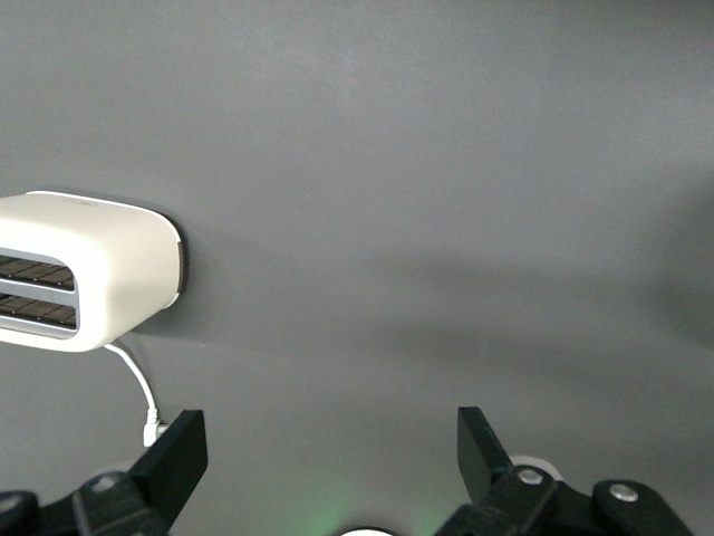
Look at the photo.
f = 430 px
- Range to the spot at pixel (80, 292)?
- ~415 mm
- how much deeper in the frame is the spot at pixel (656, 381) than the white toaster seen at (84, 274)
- ~133 mm
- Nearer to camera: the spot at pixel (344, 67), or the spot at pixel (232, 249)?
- the spot at pixel (344, 67)
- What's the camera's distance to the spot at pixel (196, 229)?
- ~557 mm
